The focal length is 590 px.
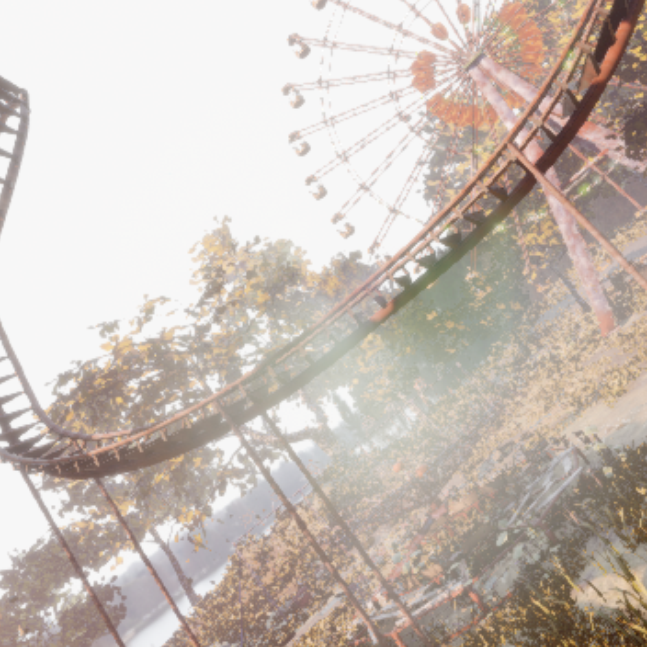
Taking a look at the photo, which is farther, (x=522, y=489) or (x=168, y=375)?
(x=168, y=375)

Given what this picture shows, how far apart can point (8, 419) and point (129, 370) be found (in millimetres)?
24385

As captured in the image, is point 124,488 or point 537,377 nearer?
point 537,377

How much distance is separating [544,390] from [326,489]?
22275mm

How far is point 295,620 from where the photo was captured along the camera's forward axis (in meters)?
38.4

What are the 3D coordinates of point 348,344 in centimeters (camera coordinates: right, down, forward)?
(67, 52, 1695)

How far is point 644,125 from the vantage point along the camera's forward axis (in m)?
37.5

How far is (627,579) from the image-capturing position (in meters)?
14.3

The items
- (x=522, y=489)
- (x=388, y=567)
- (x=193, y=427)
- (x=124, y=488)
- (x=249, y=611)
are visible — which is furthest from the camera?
(x=124, y=488)

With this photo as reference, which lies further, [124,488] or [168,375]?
[124,488]

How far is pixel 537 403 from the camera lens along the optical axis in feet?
153

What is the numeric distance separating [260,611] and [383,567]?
21.0m

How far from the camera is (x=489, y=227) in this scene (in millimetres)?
15387

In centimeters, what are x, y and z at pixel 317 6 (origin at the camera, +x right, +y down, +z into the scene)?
(-83, -3548, 6282)

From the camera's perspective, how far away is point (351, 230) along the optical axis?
6461 centimetres

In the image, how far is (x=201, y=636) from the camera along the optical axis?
159ft

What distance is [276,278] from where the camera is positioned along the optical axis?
67762 millimetres

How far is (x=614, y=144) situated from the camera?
4982cm

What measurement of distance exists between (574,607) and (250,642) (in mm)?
34464

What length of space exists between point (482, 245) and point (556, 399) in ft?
103

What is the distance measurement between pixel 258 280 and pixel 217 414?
46.7 m

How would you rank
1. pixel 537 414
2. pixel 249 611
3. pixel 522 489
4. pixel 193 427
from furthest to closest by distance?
pixel 249 611, pixel 537 414, pixel 522 489, pixel 193 427

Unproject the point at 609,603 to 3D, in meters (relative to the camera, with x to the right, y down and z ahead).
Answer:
(6.74, 6.56, 14.74)
